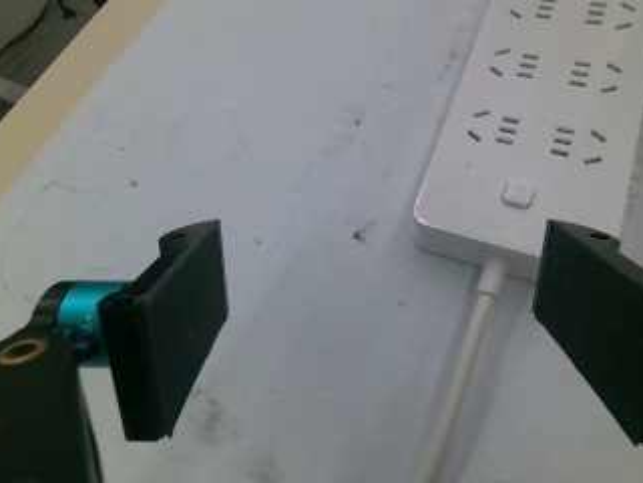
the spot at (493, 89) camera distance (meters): 0.22
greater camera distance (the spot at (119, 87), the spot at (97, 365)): spot at (119, 87)
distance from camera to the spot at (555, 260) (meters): 0.10
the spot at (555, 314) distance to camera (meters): 0.10
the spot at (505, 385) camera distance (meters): 0.19
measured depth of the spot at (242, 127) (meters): 0.28
